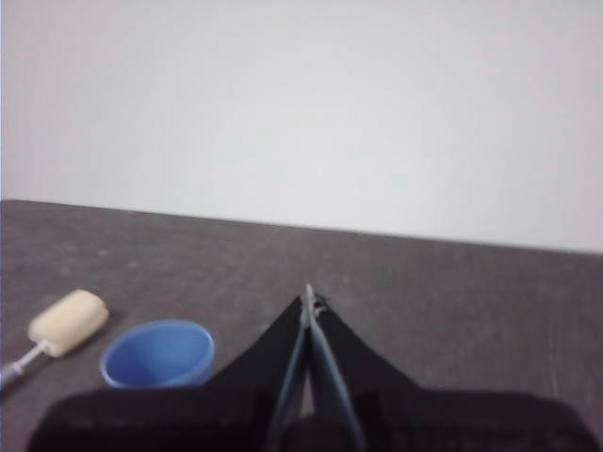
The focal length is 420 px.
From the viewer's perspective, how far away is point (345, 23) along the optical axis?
659 mm

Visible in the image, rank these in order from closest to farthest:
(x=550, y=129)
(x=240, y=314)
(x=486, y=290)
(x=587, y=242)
(x=240, y=314)
(x=486, y=290)
(x=550, y=129)
(x=587, y=242)

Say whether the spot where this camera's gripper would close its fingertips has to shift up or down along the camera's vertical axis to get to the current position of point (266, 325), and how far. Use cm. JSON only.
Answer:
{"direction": "down", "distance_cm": 10.2}

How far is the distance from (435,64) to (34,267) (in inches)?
27.56

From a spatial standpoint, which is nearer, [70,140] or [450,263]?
[450,263]

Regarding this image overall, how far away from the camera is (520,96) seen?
644 mm

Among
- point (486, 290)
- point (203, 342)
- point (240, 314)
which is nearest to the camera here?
point (203, 342)

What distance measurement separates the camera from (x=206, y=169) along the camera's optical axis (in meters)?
0.816

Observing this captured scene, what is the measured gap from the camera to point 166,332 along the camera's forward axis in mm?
370

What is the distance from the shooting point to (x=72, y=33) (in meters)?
0.767

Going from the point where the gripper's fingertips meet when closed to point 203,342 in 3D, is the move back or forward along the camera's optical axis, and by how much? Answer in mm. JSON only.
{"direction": "forward", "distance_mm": 218}

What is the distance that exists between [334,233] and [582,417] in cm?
47.9

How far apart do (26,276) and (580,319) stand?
78.2cm

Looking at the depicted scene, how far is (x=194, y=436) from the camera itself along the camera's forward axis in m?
0.053

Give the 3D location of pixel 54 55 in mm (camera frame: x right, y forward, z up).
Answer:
(-474, 792, 316)

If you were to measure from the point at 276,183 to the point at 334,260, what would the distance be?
0.651ft

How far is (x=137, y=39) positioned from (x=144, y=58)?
1.31 inches

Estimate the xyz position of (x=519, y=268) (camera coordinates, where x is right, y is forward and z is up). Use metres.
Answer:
(0.328, 0.664, -0.069)

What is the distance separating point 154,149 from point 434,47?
53.4 cm

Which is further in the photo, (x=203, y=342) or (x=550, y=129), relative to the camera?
(x=550, y=129)

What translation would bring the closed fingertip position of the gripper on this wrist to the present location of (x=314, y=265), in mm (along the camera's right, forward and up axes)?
(8, 547, -39)

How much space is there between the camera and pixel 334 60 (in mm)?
685

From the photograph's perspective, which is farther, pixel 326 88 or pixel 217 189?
pixel 217 189

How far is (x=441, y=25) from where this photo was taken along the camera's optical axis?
631mm

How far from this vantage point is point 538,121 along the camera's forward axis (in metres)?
0.651

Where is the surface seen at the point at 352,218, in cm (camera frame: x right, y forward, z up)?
(8.2, 78.9, 1.1)

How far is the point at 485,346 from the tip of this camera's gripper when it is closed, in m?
0.433
